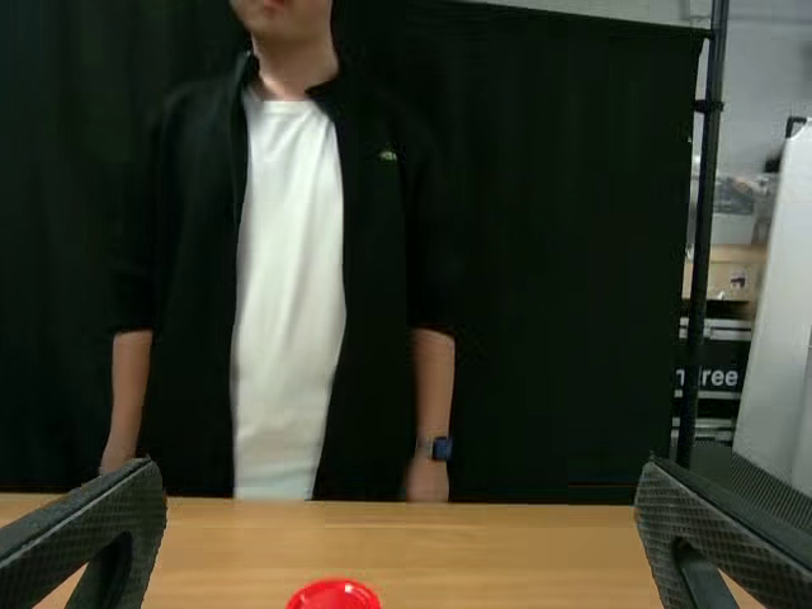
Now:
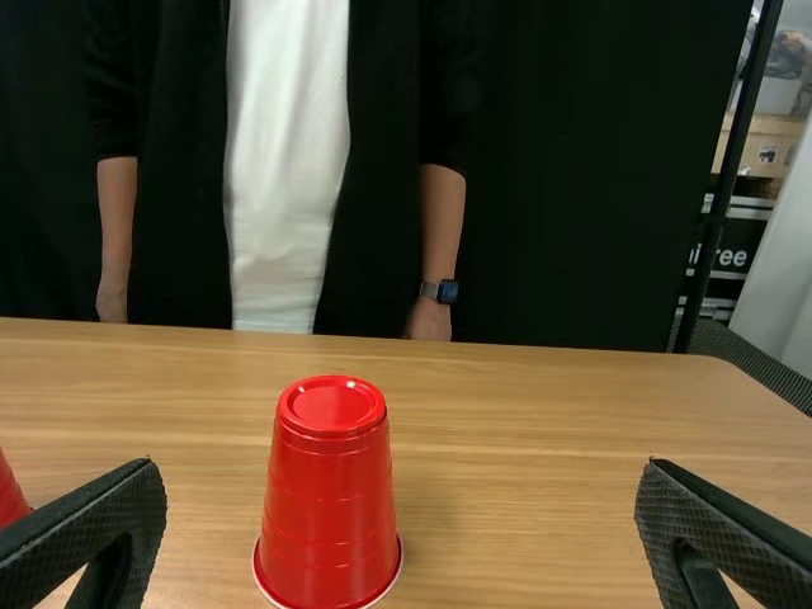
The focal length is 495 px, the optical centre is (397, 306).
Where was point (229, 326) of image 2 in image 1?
[230, 495]
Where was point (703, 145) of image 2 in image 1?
[668, 295]
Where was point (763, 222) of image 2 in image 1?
[747, 343]
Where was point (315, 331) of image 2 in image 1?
[314, 496]
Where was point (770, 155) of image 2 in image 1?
[741, 281]
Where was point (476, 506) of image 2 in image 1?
out of view
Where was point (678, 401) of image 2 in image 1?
hidden
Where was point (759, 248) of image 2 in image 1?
[747, 367]
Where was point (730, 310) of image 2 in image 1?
[731, 430]
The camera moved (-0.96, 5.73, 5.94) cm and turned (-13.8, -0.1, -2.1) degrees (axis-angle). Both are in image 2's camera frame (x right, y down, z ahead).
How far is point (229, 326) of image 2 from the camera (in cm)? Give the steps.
Same point in image 1: (230, 495)
Lens distortion: small
With the camera's turn undone = (230, 495) rotated by (13.8, 0.1, 2.1) degrees = (236, 362)
Parallax in y = 362 - 326 = 36 px
Pixels from centre = 362 - 306 = 56 px
Depth = (focal length · move down - pixels from centre · move ahead) / parallax = (495 · 5.73 - 56 · 5.94) / 36 = (2836.35 - 332.64) / 36 = 2503.71 / 36 = 69.5 cm
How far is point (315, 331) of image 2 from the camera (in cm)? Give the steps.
Same point in image 1: (314, 496)
Lens distortion: small
With the camera's turn undone = (314, 496) rotated by (13.8, 0.1, 2.1) degrees = (315, 366)
Parallax in y = 366 - 331 = 35 px
Pixels from centre = 366 - 306 = 60 px
Depth = (focal length · move down - pixels from centre · move ahead) / parallax = (495 · 5.73 - 60 · 5.94) / 35 = (2836.35 - 356.4) / 35 = 2479.95 / 35 = 70.9 cm
